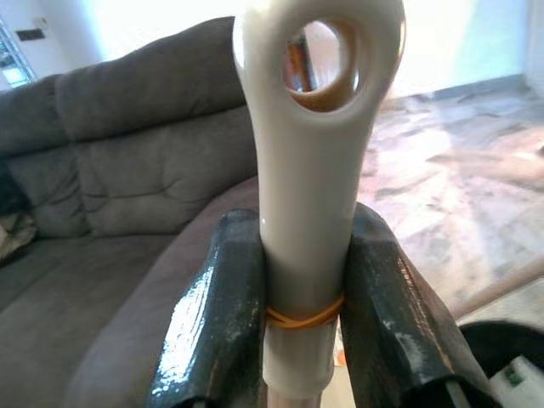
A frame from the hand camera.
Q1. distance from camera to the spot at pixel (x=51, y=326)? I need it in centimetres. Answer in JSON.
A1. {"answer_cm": 82.7}

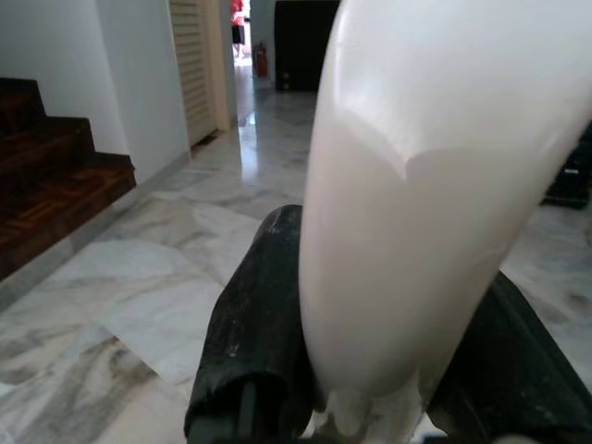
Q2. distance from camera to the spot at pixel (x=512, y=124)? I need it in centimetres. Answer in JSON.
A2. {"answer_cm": 5.4}

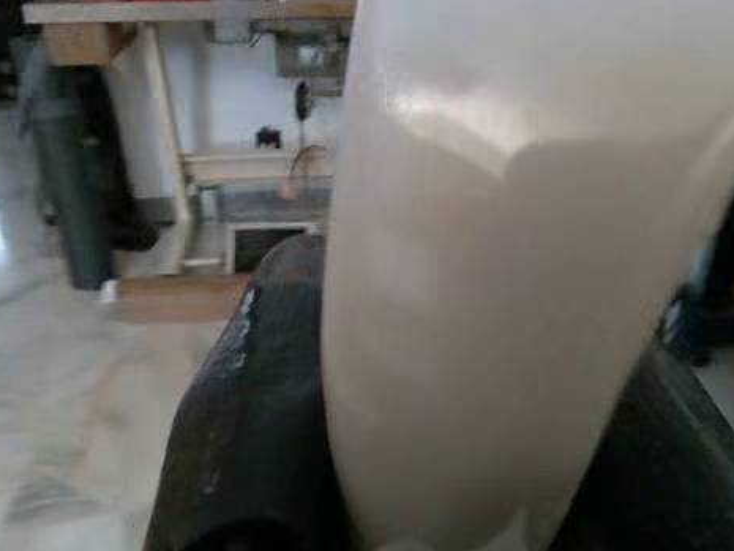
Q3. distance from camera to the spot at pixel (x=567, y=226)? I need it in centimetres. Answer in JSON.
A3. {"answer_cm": 6.3}

